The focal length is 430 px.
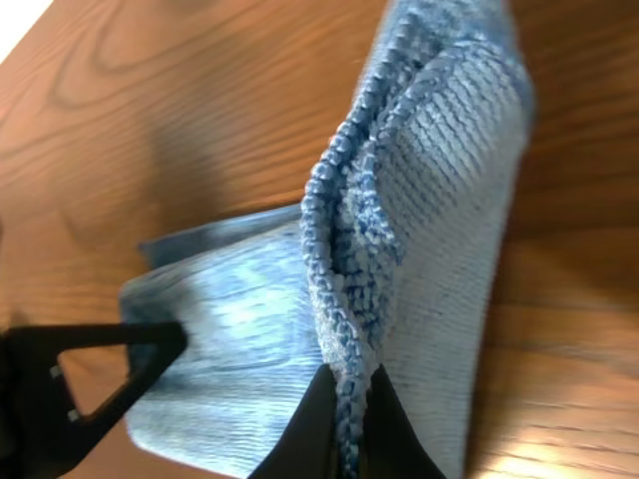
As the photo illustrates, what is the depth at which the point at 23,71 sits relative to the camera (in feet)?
1.564

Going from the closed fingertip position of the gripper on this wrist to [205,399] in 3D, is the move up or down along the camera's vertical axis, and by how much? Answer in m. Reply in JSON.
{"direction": "down", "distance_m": 0.049}

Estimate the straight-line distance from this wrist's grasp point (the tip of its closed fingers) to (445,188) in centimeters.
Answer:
6.3

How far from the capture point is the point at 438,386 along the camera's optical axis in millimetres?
137

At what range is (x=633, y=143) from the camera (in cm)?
11.8

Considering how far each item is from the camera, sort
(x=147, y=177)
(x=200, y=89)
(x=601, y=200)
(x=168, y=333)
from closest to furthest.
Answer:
1. (x=601, y=200)
2. (x=168, y=333)
3. (x=200, y=89)
4. (x=147, y=177)

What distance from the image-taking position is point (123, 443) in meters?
0.297

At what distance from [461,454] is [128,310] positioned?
20.3 centimetres

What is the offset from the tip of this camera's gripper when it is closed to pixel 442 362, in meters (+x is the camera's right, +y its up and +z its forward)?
(0.034, -0.005, 0.042)

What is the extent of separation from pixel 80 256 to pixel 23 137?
0.198 m

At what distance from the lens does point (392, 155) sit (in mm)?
115

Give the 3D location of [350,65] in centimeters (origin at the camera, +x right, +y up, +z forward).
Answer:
(1.4, 7.5, 18.6)

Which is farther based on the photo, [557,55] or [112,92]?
[112,92]

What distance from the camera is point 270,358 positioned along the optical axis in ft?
0.649

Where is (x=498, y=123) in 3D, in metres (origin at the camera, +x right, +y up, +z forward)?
(0.051, 0.033, 0.120)

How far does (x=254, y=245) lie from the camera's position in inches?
7.83

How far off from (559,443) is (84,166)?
0.372 meters

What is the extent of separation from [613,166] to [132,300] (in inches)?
9.67

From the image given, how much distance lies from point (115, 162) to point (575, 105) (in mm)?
302

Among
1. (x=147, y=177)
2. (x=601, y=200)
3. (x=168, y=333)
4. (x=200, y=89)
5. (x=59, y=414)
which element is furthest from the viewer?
(x=147, y=177)

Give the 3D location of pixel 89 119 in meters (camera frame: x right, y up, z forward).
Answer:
(-0.185, 0.097, 0.359)

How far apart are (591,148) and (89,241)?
0.342m

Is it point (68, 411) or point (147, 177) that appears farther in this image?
point (147, 177)

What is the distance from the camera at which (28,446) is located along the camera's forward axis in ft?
0.609

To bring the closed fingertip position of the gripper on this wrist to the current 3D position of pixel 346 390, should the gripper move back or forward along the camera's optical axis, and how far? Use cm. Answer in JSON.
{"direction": "back", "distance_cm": 1.8}

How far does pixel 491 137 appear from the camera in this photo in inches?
4.73

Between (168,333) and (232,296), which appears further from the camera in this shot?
(168,333)
